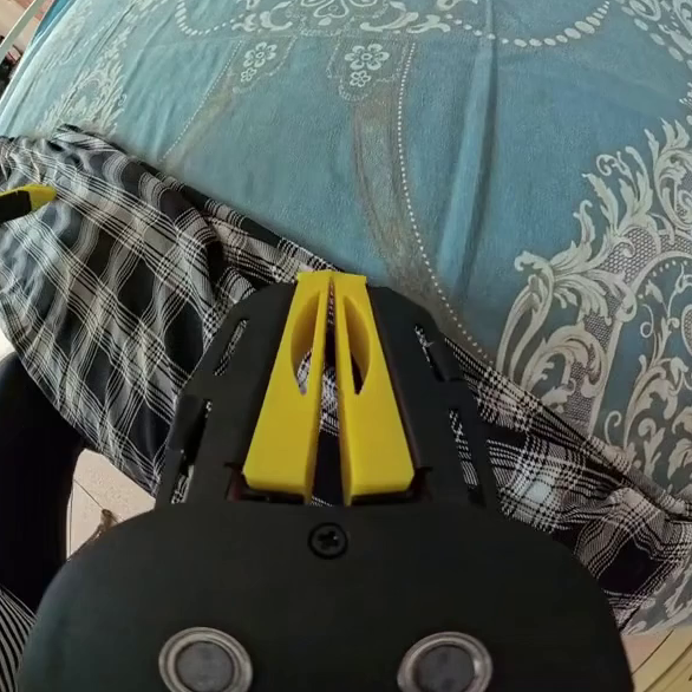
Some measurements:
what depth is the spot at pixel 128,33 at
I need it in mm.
It's roughly 347 millimetres from the lens.
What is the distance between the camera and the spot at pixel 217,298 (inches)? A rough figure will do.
About 10 inches from the camera.
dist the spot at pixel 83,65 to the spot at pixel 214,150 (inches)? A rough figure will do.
About 22 inches apart.
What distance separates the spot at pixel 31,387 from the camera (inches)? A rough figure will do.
14 inches from the camera.
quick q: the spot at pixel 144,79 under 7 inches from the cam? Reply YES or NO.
NO
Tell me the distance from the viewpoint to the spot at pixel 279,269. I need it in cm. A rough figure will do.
Depth: 26 centimetres.
